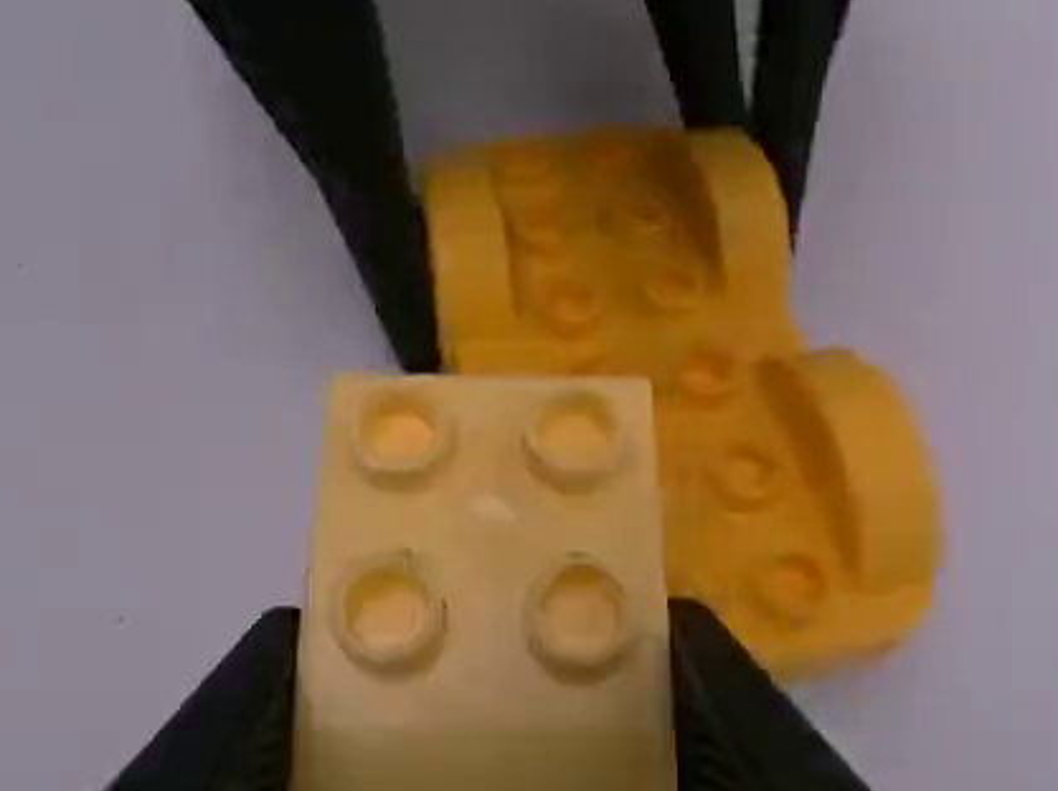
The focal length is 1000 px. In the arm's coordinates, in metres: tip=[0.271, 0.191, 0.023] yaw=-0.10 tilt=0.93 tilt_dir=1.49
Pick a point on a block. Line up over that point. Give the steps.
Block: at (622, 252)
Going straight down, the gripper lands at: (495, 660)
Error right in the picture ~ 0.020 m
Error up in the picture ~ 0.067 m
Picture right, in the arm's axes = (cos(yaw), sin(yaw)) = (cos(-0.10), sin(-0.10)) = (0.995, -0.100)
Picture up, in the arm's axes = (-sin(yaw), cos(yaw)) = (0.100, 0.995)
Move = error right * picture right + error up * picture up = 0.020 * (0.995, -0.100) + 0.067 * (0.100, 0.995) = (0.027, 0.065) m
Goal = tip + move = (0.271, 0.191) + (0.027, 0.065) = (0.298, 0.256) m
Distance to move = sqrt(0.027**2 + 0.065**2) = 0.070 m
Already lined up (within 0.02 m)? 0.070 >= 0.02, so no
